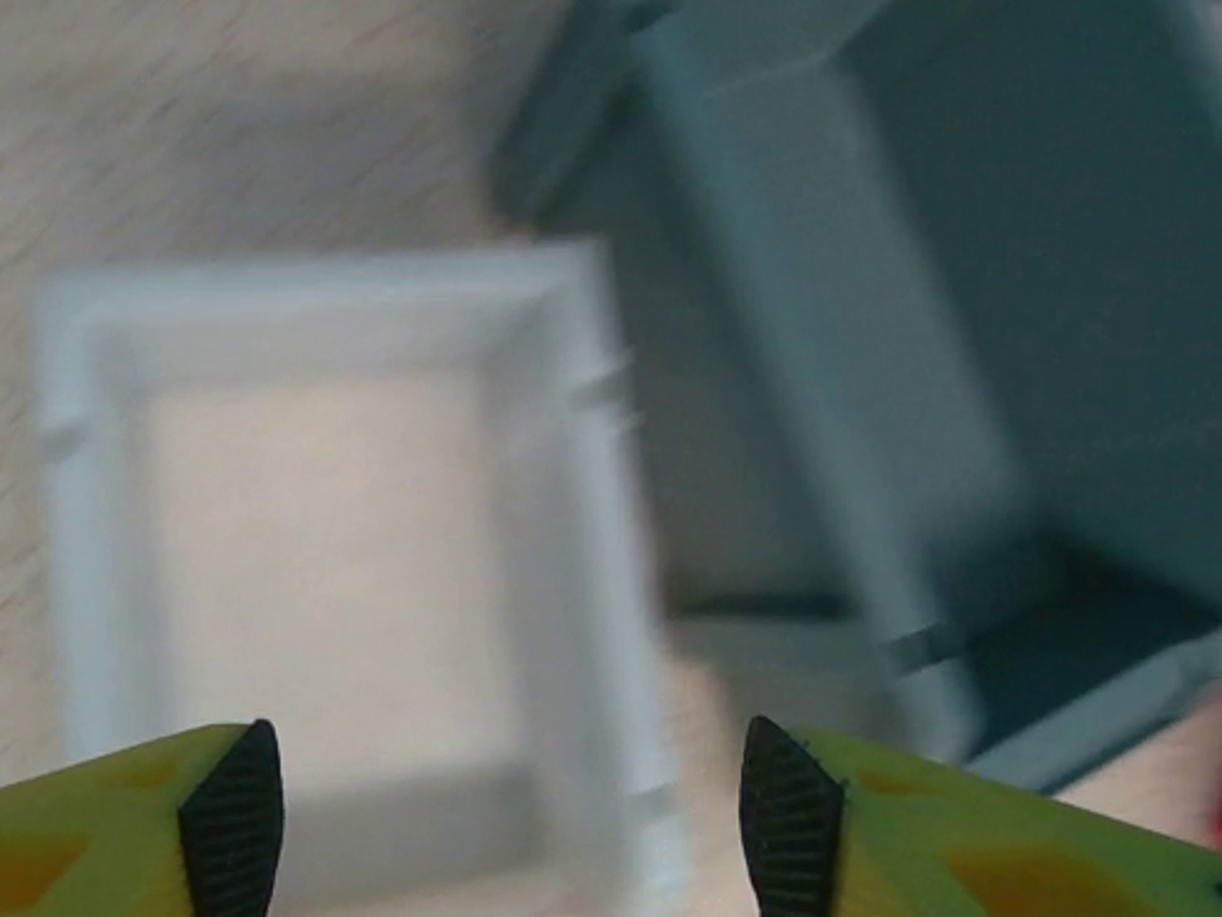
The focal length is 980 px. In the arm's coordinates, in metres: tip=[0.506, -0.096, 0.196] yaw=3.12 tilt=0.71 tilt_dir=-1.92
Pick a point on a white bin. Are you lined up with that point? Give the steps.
White bin: at (101, 569)
Spot straight below the gripper: (338, 668)
Offset right in the image: about -0.056 m
Offset up in the image: about 0.024 m
Image right, in the arm's axes = (cos(yaw), sin(yaw)) = (cos(3.12), sin(3.12)) = (-1.000, 0.022)
Image up, in the arm's axes = (-sin(yaw), cos(yaw)) = (-0.022, -1.000)
Move = offset right * image right + offset up * image up = -0.056 * (-1.000, 0.022) + 0.024 * (-0.022, -1.000) = (0.055, -0.025) m
Target = tip + move = (0.506, -0.096) + (0.055, -0.025) = (0.561, -0.121) m
Distance to move = sqrt(0.055^2 + (-0.025)^2) = 0.060 m
Lined up (within 0.02 m)? 0.060 >= 0.02, so no
